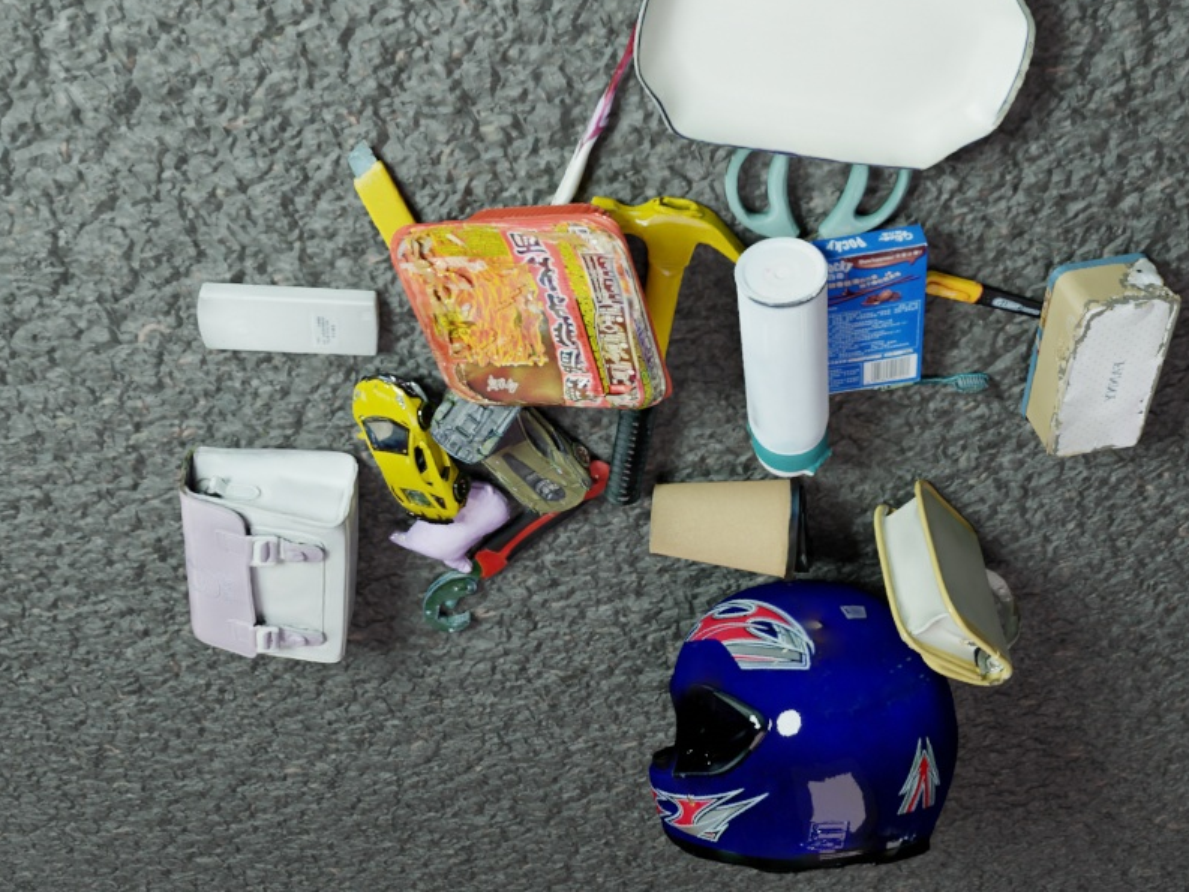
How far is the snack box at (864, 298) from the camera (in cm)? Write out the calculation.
Edge pixels: (874, 230), (873, 389)
Actual size across the line of sight ≈ 12.3 cm
Apparent size = √((874 − 873)² + (389 − 230)²) = 159 px
Focal length ≈ 1380 px
Depth = focal length × actual size / apparent size = 1380 × 12.3 / 159 = 106.8 cm
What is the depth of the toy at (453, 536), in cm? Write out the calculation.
Edge pixels: (404, 548), (496, 488)
Actual size across the line of sight ≈ 9.7 cm
Apparent size = √((496 − 404)² + (548 − 488)²) = 110 px
Depth = focal length × actual size / apparent size = 1380 × 9.7 / 110 = 121.7 cm
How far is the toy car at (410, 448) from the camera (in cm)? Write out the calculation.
Edge pixels: (374, 374), (447, 522)
Actual size across the line of sight ≈ 13.6 cm
Apparent size = √((447 − 374)² + (522 − 374)²) = 165 px
Depth = focal length × actual size / apparent size = 1380 × 13.6 / 165 = 113.7 cm
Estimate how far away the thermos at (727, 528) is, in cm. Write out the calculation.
Edge pixels: (649, 528), (804, 528)
Actual size across the line of sight ≈ 13.5 cm
Apparent size = 804 − 649 = 155 px
Depth = focal length × actual size / apparent size = 1380 × 13.5 / 155 = 120.2 cm
